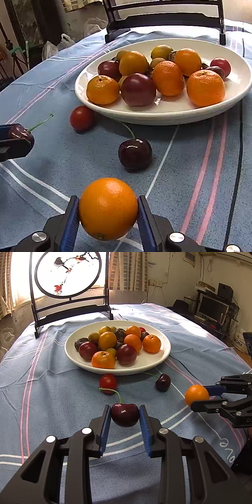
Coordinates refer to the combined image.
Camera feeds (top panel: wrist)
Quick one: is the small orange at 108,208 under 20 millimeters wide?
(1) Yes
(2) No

(2) No

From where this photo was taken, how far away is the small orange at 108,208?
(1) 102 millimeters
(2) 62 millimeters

(1) 102 millimeters

